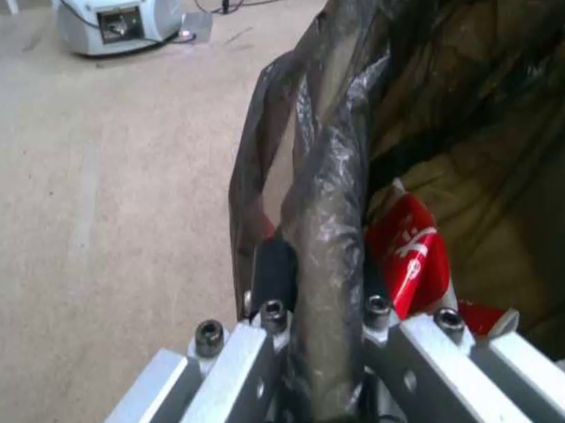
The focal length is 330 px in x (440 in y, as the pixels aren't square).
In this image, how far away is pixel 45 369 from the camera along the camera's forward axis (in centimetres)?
58.1

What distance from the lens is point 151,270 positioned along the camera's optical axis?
720mm

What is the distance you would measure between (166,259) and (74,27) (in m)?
1.141

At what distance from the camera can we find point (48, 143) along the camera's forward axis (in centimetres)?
104.4

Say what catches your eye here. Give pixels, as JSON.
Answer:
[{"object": "red-and-white cup", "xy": [411, 250]}]

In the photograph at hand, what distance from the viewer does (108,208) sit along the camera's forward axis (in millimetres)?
848

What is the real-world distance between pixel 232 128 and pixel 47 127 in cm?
63.4

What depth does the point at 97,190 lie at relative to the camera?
89.3cm

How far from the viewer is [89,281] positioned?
700mm

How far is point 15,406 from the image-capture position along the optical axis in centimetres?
54.1

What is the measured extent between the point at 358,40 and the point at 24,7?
258.5cm

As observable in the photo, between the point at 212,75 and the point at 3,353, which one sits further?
the point at 212,75

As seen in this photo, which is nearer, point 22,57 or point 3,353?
point 3,353

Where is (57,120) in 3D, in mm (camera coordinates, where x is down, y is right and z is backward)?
(-237, -777, -1136)

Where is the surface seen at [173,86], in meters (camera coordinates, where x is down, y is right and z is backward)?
(-0.361, -0.418, -1.278)

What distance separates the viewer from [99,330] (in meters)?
0.628

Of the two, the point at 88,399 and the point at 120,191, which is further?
the point at 120,191

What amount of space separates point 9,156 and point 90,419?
803 millimetres
